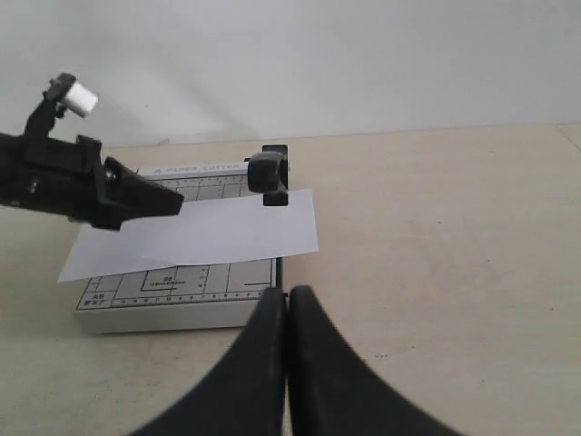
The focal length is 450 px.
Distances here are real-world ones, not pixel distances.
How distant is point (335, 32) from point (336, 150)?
163mm

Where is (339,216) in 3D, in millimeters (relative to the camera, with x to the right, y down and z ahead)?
(60, 21, 533)

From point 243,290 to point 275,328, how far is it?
0.31 metres

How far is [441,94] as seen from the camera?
0.65 meters

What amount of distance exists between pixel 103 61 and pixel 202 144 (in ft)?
0.59

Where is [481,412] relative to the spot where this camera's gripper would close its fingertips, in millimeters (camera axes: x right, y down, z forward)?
(143, 126, 214)

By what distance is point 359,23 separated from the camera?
1.936 ft

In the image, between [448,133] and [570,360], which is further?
[448,133]

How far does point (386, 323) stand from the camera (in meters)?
0.41

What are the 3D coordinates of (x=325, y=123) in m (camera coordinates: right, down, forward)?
(0.055, -0.115, 0.687)

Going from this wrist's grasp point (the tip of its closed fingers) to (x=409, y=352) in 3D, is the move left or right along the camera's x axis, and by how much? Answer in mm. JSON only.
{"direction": "right", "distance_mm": 102}

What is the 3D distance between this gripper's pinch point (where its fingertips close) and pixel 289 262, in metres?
0.36

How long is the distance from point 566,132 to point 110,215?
62.6 cm

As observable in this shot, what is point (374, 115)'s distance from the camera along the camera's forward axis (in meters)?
0.68

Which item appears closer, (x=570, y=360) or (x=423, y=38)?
(x=570, y=360)

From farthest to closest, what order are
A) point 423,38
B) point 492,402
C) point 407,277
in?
1. point 423,38
2. point 407,277
3. point 492,402

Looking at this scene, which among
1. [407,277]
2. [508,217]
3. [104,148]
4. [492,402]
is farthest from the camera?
[104,148]

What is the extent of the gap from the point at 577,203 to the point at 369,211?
0.775ft

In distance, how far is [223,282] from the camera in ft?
1.34

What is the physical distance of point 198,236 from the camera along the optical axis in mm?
464

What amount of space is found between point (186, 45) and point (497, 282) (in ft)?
1.58

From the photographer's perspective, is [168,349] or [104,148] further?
[104,148]

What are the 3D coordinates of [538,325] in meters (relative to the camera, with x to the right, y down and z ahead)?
(0.216, 0.110, 0.391)

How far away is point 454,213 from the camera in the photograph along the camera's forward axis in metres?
0.52

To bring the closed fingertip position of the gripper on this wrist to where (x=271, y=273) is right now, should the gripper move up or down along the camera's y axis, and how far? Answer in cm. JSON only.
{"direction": "down", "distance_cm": 3.7}

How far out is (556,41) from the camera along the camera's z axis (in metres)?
0.60

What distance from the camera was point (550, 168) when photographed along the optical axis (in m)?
0.58
